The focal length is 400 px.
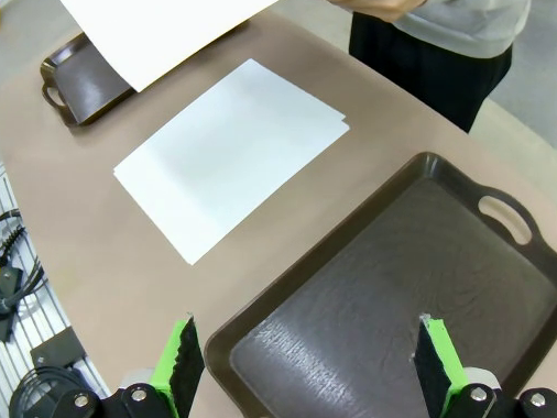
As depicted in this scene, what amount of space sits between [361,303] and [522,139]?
1628 millimetres

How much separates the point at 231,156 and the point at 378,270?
259 mm

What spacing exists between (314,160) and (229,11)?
0.27 m

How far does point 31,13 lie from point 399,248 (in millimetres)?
3634

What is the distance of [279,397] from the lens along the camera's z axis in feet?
1.31

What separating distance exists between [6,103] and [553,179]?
2.01 metres

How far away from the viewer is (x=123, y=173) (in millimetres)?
575

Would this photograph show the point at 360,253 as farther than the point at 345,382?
Yes

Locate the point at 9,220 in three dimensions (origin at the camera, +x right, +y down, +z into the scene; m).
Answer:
(-0.594, 0.025, 0.735)

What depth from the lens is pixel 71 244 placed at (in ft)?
1.73

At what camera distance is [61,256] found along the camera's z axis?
0.52m

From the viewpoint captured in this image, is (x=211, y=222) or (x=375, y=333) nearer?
(x=375, y=333)

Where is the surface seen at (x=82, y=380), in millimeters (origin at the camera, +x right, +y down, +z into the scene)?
(-331, 282, 564)

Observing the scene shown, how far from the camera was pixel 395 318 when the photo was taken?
42.5 cm

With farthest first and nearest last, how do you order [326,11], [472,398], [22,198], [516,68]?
[326,11], [516,68], [22,198], [472,398]

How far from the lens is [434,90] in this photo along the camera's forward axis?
28.57 inches

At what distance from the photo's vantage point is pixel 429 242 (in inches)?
18.20

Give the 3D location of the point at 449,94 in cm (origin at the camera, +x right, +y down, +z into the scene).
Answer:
(33.9, -23.1, 72.1)

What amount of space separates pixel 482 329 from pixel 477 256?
92 millimetres

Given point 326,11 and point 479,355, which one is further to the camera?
point 326,11

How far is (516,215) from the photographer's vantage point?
1.505 feet

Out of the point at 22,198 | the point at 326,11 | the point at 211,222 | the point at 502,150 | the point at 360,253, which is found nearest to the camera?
the point at 360,253

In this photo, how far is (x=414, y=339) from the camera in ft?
1.35
